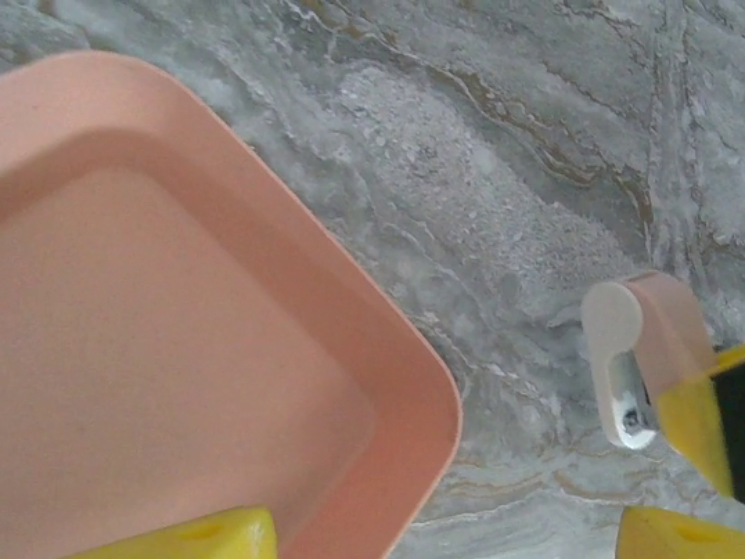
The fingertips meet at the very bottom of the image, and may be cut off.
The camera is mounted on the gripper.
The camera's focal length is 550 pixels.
Input: The gripper tips — how far from the salmon-pink rounded plastic tray @ column 197, row 360? Measure in mm. Digits only.
Output: 100
